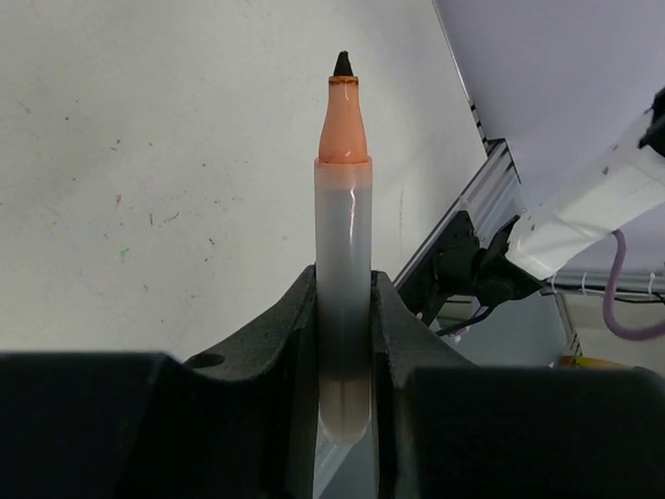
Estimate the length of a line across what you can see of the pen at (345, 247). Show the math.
Physical size: about 1.3 cm
Opposite edges: (316, 247), (370, 247)
Size in pixels = 370 - 316 = 54 px
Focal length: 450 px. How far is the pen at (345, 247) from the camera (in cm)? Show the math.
Distance from the camera = focal length * physical size / size in pixels = 450 * 1.3 / 54 = 10.8 cm
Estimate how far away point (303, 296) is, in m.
0.11
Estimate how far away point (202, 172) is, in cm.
37.3
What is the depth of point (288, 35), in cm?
44.3
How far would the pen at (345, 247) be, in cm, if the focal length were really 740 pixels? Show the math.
Distance from the camera = focal length * physical size / size in pixels = 740 * 1.3 / 54 = 17.8 cm
